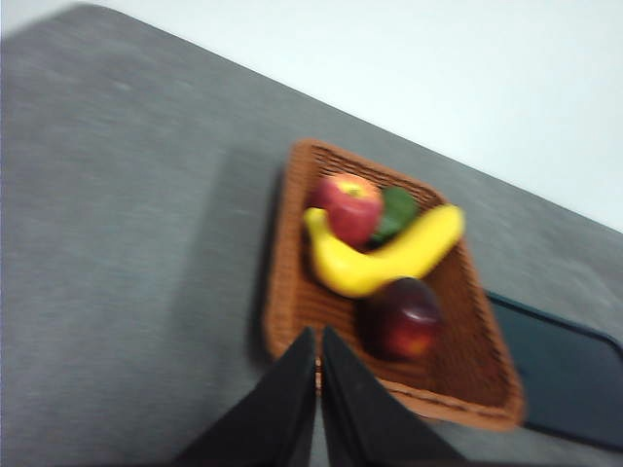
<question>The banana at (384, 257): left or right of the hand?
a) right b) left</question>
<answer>a)</answer>
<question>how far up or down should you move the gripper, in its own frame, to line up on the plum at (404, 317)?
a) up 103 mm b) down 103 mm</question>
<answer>b)</answer>
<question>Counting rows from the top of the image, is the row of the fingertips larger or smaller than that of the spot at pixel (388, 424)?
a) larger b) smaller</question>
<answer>b)</answer>
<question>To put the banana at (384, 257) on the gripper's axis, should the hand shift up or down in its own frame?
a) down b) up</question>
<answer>a)</answer>
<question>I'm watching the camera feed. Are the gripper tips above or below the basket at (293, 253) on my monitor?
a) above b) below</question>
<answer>b)</answer>
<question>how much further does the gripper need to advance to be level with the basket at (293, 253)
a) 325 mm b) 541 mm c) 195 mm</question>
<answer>c)</answer>
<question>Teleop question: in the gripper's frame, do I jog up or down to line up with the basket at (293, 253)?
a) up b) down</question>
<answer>b)</answer>
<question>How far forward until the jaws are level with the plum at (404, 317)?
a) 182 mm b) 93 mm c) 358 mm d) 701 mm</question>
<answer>a)</answer>
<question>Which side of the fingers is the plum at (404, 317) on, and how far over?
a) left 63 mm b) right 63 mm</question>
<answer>b)</answer>
